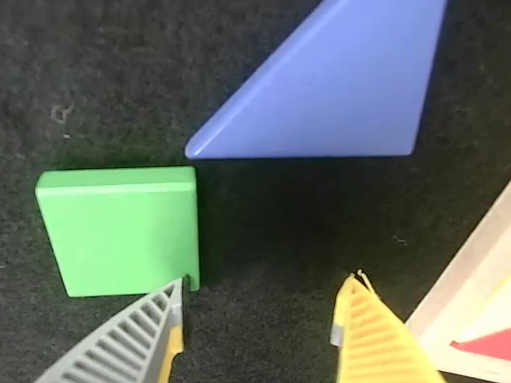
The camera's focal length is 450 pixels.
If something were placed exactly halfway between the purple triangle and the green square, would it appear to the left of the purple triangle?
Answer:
yes
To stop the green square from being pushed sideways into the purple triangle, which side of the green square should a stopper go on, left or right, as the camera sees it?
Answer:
right
